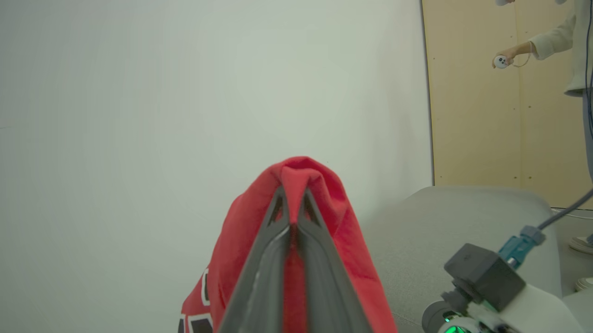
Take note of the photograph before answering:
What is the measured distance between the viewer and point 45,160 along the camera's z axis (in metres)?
0.344
